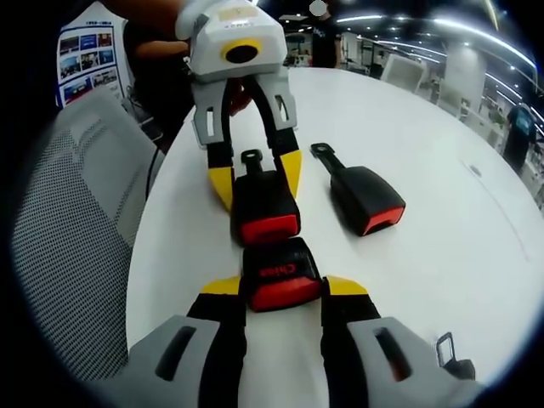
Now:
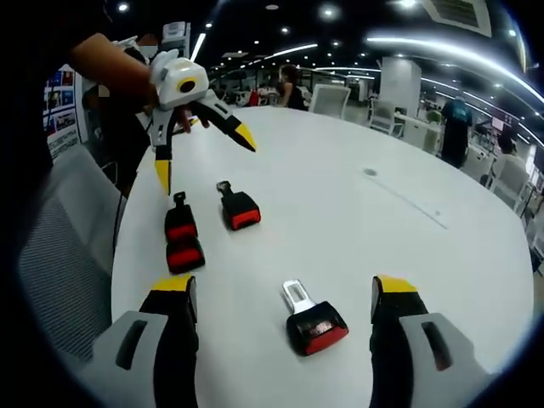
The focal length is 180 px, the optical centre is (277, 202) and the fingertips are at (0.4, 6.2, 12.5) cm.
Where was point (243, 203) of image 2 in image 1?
[381, 193]
